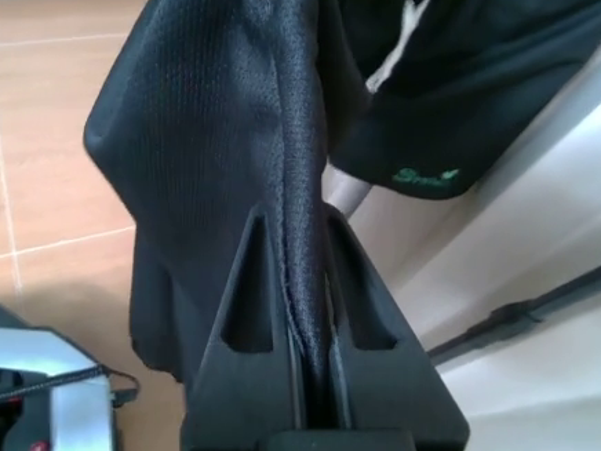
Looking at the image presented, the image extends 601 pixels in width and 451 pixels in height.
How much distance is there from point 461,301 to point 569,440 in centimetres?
27.2

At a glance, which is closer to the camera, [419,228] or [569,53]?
[569,53]

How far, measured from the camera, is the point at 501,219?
27.83 inches

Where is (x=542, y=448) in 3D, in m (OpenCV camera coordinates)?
(0.420, 0.390, 0.808)

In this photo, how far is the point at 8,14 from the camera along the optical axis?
1.342 m

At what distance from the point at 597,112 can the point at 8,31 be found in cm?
155.6

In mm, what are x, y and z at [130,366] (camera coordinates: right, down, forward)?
(-394, 324, 992)

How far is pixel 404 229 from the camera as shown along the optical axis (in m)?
0.924

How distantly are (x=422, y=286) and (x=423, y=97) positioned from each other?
0.502 metres

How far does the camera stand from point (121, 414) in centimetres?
95.8

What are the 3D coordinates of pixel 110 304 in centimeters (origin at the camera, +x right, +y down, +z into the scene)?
(-45.8, 18.8, 103.3)

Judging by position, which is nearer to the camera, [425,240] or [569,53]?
[569,53]

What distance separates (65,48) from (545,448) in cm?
159.8

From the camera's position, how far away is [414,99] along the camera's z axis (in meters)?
0.567

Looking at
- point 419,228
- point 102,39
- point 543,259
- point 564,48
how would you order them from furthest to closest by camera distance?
point 102,39
point 419,228
point 543,259
point 564,48

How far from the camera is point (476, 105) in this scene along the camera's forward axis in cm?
56.0

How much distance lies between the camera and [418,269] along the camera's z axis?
37.53 inches

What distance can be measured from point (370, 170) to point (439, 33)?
9.63 inches

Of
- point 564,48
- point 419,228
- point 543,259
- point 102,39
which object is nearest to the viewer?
point 564,48

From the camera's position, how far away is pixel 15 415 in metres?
0.765

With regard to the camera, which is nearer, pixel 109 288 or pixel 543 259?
pixel 543 259

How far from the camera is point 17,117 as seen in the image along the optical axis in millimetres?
1184

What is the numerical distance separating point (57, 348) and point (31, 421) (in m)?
0.131
